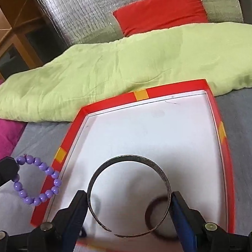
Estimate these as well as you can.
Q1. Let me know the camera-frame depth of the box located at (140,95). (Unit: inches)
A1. 12.5

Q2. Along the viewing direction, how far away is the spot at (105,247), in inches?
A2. 6.0

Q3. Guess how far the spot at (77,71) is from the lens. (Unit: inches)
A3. 15.0

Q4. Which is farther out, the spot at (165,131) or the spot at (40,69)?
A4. spot at (40,69)

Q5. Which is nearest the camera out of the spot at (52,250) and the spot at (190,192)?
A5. spot at (52,250)

